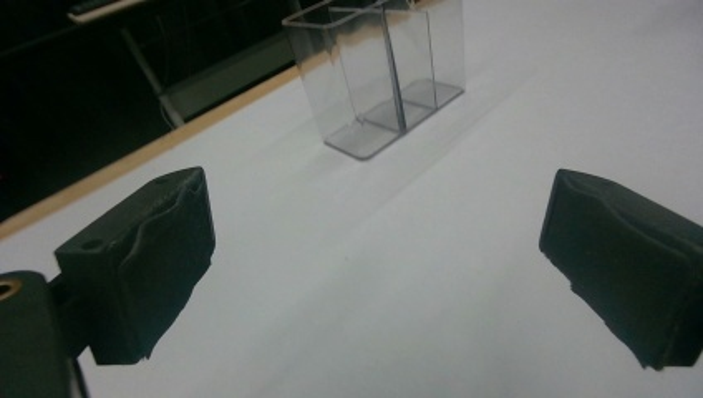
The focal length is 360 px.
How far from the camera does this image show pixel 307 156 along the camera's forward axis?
306mm

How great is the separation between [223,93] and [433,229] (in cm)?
173.4

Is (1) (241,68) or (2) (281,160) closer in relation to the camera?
(2) (281,160)

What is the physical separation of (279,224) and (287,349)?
9.4 cm

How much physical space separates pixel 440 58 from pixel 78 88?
1.504m

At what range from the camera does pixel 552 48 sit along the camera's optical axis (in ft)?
1.143

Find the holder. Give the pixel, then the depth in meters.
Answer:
(382, 75), 0.253 meters

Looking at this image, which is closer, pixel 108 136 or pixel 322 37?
pixel 322 37

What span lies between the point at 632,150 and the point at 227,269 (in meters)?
0.261

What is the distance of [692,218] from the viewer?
6.86 inches

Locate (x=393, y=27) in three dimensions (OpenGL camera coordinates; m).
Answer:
(0.028, 0.116, -0.242)

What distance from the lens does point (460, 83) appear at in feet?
1.036

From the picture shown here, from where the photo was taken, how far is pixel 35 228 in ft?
1.078

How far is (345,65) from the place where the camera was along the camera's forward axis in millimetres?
231

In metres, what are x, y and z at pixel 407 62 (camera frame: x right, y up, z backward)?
(0.041, 0.100, -0.263)

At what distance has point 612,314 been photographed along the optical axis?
0.247 feet

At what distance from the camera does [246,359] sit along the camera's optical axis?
0.574 ft

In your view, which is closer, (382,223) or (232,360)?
(232,360)
